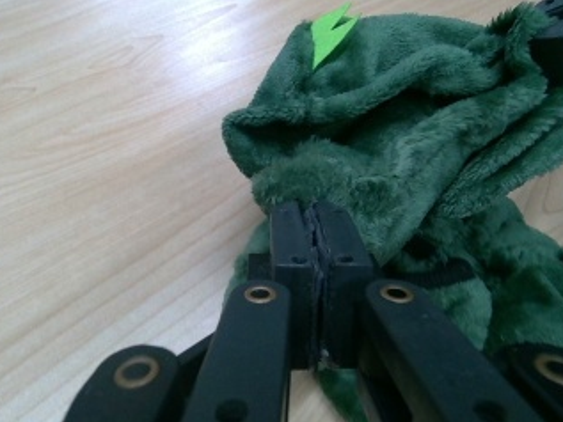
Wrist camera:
Q1. Let me check the distance from the point at x=109, y=300 to the point at x=503, y=254. Measure in meters.
A1. 0.187

Q2. the depth at the point at x=109, y=300? Measure in meters.
A2. 0.184

Q3. How big is the depth gap between the point at x=130, y=89 and the point at x=503, y=254? Measure in meters.
A3. 0.080

Q4. So is the point at x=405, y=160 further from the camera than 0.071 m, would you say? Answer yes or no.
A4. yes

Q5. Could you estimate how far the point at x=238, y=247 is from the camera? Measure in meters.
A5. 0.205

Q6. Is distance camera to the point at x=203, y=144 smaller than 0.32 m? Answer yes or no.
A6. yes

